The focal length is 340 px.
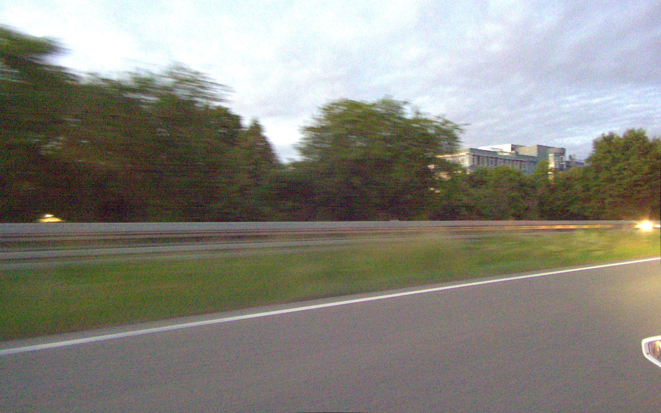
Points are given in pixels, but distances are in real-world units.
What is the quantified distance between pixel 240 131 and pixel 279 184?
16.2 meters

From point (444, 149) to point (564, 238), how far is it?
50.4ft

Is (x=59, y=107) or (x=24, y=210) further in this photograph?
(x=24, y=210)

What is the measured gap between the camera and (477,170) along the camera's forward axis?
192 feet

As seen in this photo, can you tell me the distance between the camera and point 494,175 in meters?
51.2

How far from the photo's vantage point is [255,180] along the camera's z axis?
101 feet

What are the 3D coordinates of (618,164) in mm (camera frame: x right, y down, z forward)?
(36934, -5533, 43894)

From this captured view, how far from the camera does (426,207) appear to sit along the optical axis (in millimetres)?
30167

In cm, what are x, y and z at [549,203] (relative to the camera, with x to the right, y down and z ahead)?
(3444, -78, 5387)

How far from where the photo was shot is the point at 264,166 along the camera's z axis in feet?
101

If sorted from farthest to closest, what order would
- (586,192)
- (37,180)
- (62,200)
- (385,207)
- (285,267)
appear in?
(586,192) → (385,207) → (62,200) → (37,180) → (285,267)

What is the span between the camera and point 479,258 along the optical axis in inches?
358

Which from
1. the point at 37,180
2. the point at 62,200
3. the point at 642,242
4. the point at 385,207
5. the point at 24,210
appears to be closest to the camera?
the point at 642,242

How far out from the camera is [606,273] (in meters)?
8.35

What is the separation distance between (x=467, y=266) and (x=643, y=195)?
52.0 m

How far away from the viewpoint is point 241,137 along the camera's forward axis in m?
32.4

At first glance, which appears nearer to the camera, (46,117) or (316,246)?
(316,246)

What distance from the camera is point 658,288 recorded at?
6684 mm

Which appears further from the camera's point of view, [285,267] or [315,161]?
[315,161]

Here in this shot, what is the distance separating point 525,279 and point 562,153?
276 ft

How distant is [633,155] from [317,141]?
1718 inches

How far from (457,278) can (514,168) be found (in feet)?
201

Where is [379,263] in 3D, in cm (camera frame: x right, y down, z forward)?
(107, 121, 779)
